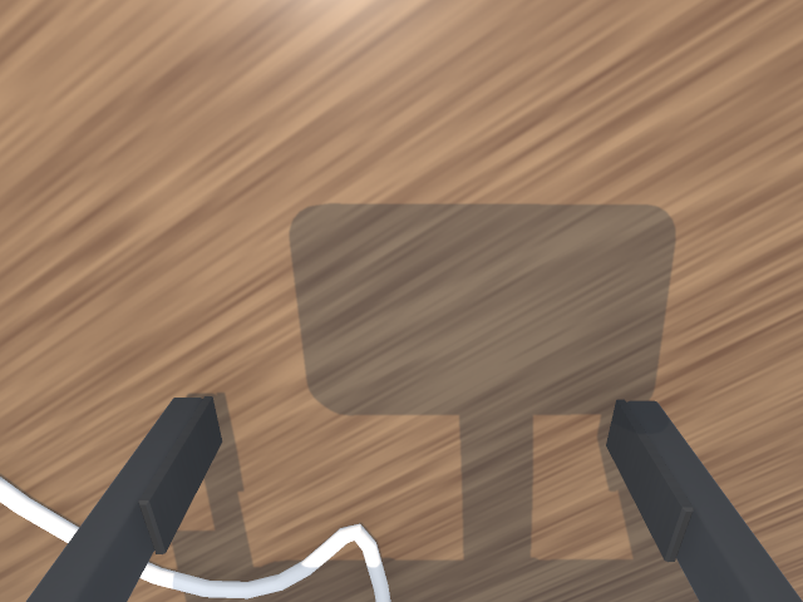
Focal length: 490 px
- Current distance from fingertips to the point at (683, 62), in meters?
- 0.093 metres
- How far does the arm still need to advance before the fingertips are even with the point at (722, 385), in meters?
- 0.010 metres
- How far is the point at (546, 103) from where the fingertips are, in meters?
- 0.075 metres
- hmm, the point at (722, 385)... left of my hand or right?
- right
